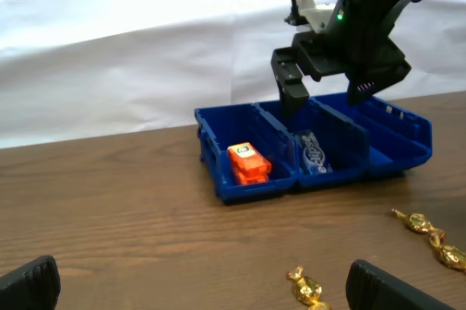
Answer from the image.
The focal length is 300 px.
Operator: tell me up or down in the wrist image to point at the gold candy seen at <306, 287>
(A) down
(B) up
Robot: A
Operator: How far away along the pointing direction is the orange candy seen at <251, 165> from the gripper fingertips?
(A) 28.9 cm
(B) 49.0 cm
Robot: A
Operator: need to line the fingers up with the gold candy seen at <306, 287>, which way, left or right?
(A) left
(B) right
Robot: B
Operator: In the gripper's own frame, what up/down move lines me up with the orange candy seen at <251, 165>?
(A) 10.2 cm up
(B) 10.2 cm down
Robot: B
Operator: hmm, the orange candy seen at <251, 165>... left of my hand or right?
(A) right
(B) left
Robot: A
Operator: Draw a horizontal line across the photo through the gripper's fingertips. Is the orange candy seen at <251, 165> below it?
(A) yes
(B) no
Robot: B
